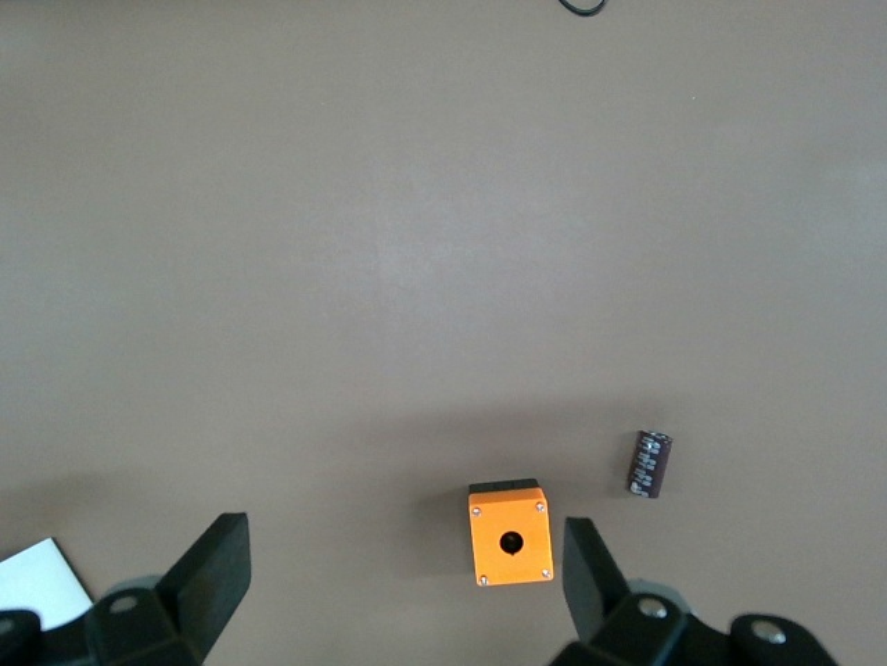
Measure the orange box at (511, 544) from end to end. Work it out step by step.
Real span ≈ 9.2 cm
Endpoints: (505, 482), (515, 583)
Apparent span = √((515 - 505)² + (583 - 482)²) = 101 px
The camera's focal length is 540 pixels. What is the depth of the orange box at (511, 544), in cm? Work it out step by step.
Distance from the camera = focal length · real span / apparent span = 540 · 9.2 / 101 = 49.2 cm
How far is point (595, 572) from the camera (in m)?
0.118
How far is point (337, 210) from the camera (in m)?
0.548
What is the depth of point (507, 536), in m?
0.506
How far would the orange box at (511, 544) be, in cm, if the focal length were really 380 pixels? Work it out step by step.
Distance from the camera = focal length · real span / apparent span = 380 · 9.2 / 101 = 34.6 cm
